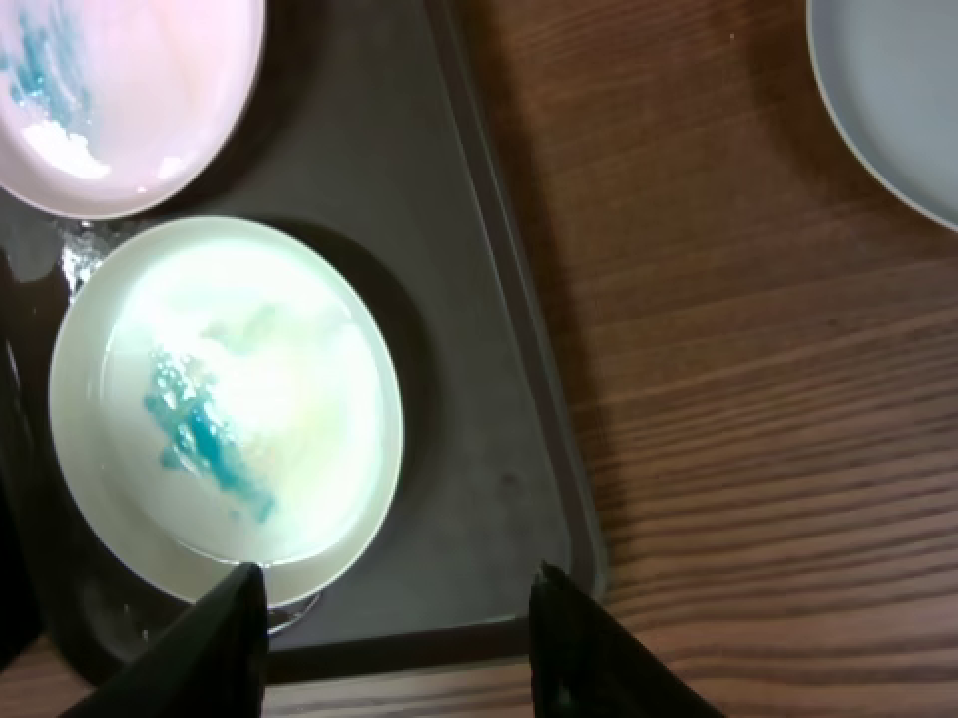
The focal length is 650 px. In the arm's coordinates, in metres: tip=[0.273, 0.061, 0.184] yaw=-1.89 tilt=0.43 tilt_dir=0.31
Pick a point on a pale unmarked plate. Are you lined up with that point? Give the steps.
Pale unmarked plate: at (943, 100)
Spot straight below the gripper: (515, 400)
Error right in the picture ≈ 0.150 m
Error up in the picture ≈ 0.115 m
Picture right, in the arm's axes = (cos(yaw), sin(yaw)) = (cos(-1.89), sin(-1.89)) = (-0.314, -0.949)
Picture up, in the arm's axes = (-sin(yaw), cos(yaw)) = (0.949, -0.314)
Move = error right · picture right + error up · picture up = 0.150 · (-0.314, -0.949) + 0.115 · (0.949, -0.314) = (0.062, -0.178) m
Target = tip + move = (0.273, 0.061) + (0.062, -0.178) = (0.335, -0.117) m
Length of the move = √(0.062² + (-0.178)²) = 0.188 m
Lined up (within 0.02 m)? 0.188 ≥ 0.02, so no
